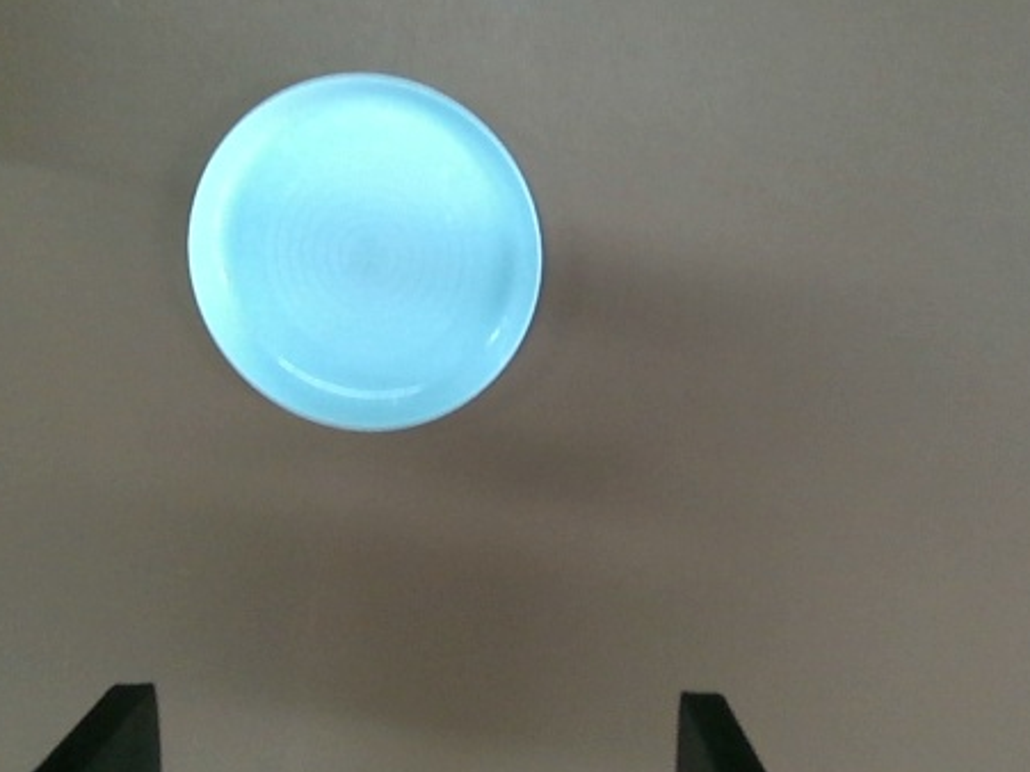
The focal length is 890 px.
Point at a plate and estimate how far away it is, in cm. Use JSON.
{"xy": [366, 229], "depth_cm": 47.7}
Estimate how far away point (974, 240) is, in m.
0.470
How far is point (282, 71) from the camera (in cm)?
45.6
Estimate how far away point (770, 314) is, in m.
0.485
